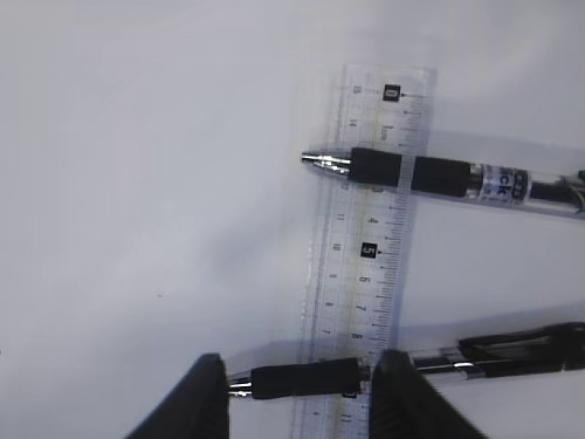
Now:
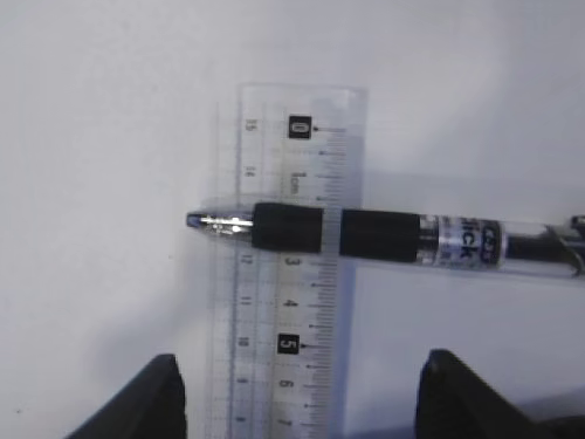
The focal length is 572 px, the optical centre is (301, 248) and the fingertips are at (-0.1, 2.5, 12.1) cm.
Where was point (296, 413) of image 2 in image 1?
[370, 302]
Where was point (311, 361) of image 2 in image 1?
[384, 263]
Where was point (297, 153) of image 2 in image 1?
[388, 112]
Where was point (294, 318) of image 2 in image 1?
[374, 231]
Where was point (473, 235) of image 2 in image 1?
[507, 178]
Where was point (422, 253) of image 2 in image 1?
[470, 190]
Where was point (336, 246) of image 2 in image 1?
[409, 181]
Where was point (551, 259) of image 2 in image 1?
[562, 199]
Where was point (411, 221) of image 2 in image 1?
[464, 167]
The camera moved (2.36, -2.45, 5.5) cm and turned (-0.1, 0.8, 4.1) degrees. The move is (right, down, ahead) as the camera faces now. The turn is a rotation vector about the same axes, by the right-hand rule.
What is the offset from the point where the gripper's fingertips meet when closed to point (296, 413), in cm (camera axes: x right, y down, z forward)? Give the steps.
Match in image 1: (370, 302)
Lens distortion: small
With the camera's turn undone = (370, 302) rotated by (0.1, -0.8, -4.1) degrees = (366, 296)
Shift in y = 296 - 413 = -117 px
Pixels from centre = 296 - 248 = 48 px
Depth = (focal length · move down - pixels from centre · move ahead) / shift = (572 · (-2.45) - 48 · 5.5) / (-117) = (-1401.4 - 264) / (-117) = -1665.4 / (-117) = 14.2 cm
Right of the camera = (x - centre x) · depth / focal length = (296 - 301) · 14.2 / 572 = -0.1 cm
Down from the camera = (y - centre y) · depth / focal length = (413 - 248) · 14.2 / 572 = 4.1 cm
From the fingertips = (right, down, depth) - fingertips = (-0.1, 4.1, 14.2) - (-0.1, 2.5, 12.1) = (0.0, 1.6, 2.1) cm
Between the fingers? no
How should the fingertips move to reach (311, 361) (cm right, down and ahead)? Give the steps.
Match in image 1: (384, 263)
Lens distortion: small
With the camera's turn undone = (384, 263) rotated by (0.1, -0.8, -4.1) degrees = (377, 256)
Shift in y = 256 - 361 = -105 px
Pixels from centre = 256 - 248 = 8 px
Depth = (focal length · move down - pixels from centre · move ahead) / shift = (572 · (-2.45) - 8 · 5.5) / (-105) = (-1401.4 - 44) / (-105) = -1445.4 / (-105) = 13.8 cm
Right of the camera = (x - centre x) · depth / focal length = (311 - 301) · 13.8 / 572 = 0.2 cm
Down from the camera = (y - centre y) · depth / focal length = (361 - 248) · 13.8 / 572 = 2.7 cm
From the fingertips = (right, down, depth) - fingertips = (0.2, 2.7, 13.8) - (-0.1, 2.5, 12.1) = (0.3, 0.2, 1.7) cm
Between the fingers? maybe
